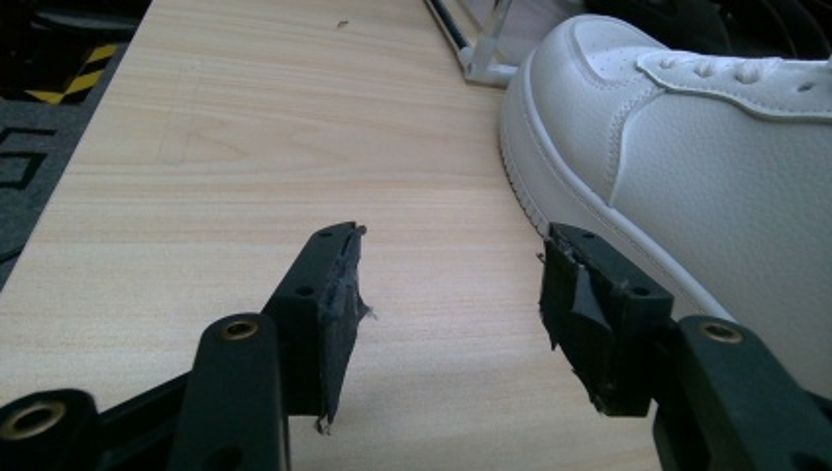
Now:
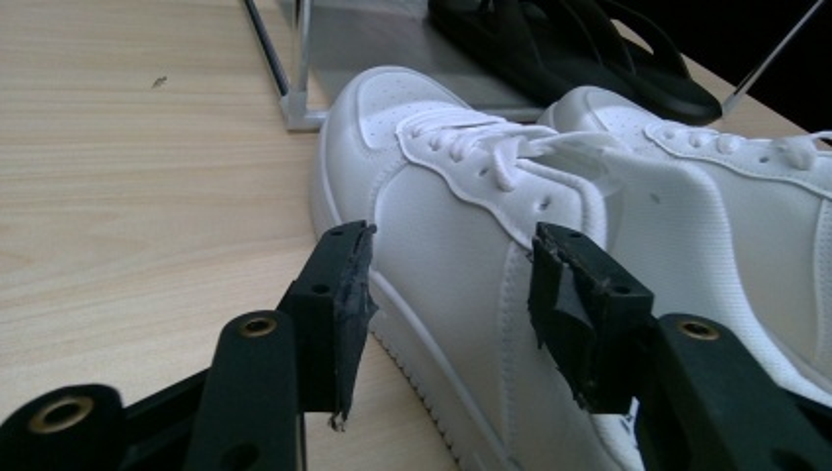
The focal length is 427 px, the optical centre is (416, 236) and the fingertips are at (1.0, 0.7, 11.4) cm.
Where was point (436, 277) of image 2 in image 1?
[715, 207]
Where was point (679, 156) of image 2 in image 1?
out of view
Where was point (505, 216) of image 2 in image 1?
out of view
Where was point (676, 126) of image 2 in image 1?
out of view
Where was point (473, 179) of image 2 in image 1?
[790, 95]
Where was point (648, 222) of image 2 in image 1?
out of view
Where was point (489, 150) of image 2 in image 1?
[801, 69]
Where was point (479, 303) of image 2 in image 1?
[787, 233]
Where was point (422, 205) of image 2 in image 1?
[693, 131]
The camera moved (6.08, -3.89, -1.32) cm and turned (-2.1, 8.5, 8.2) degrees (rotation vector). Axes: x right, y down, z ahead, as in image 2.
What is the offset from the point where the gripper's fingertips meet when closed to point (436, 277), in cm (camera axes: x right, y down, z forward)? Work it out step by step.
Same point in image 1: (715, 207)
Lens distortion: small
Corrected for the turn = (715, 207) rotated by (2.1, -8.5, -8.2) degrees = (623, 160)
Parallax in x = 623 - 436 = 187 px
Pixels from centre = 623 - 416 = 207 px
Depth = (focal length * move right - pixels from centre * move ahead) / parallax = (427 * 6.08 - 207 * (-1.32)) / 187 = (2596.16 - (-273.24)) / 187 = 2869.4 / 187 = 15.3 cm
Right of the camera = (x - centre x) * depth / focal length = (436 - 416) * 15.3 / 427 = 0.7 cm
Down from the camera = (y - centre y) * depth / focal length = (277 - 236) * 15.3 / 427 = 1.5 cm
Offset = (right, down, depth) - fingertips = (0.7, 1.5, 15.3) - (1.0, 0.7, 11.4) = (-0.3, 0.8, 3.9) cm
Would the fingertips close on that exact spot? no
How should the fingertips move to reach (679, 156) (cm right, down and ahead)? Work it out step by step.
Same point in image 1: out of view, so can't triangulate
Depth: about 23.4 cm
Right of the camera: about 14.6 cm
Down from the camera: about -4.4 cm
Offset = (right, down, depth) - fingertips = (14.6, -4.4, 23.4) - (1.0, 0.7, 11.4) = (13.6, -5.1, 12.0) cm
Would the fingertips close on that exact spot? no
